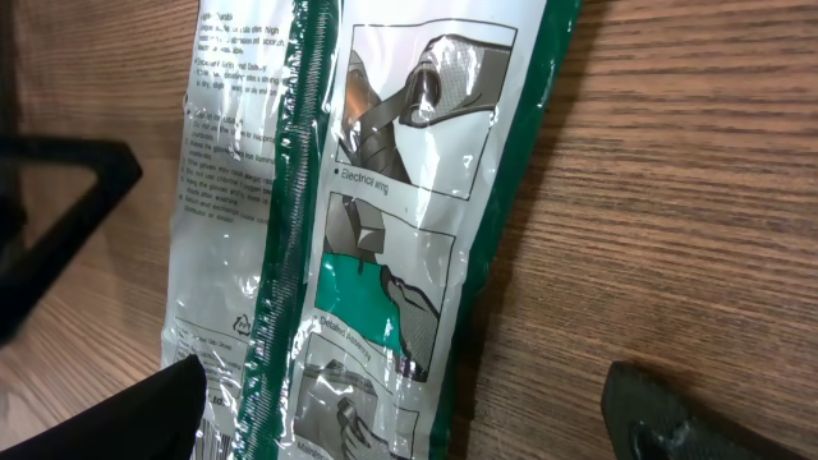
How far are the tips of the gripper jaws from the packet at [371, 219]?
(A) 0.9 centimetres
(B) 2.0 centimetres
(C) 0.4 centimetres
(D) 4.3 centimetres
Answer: (D) 4.3 centimetres
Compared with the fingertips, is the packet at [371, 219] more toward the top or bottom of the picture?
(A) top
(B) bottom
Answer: (A) top
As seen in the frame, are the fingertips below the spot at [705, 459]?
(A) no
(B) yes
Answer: (A) no
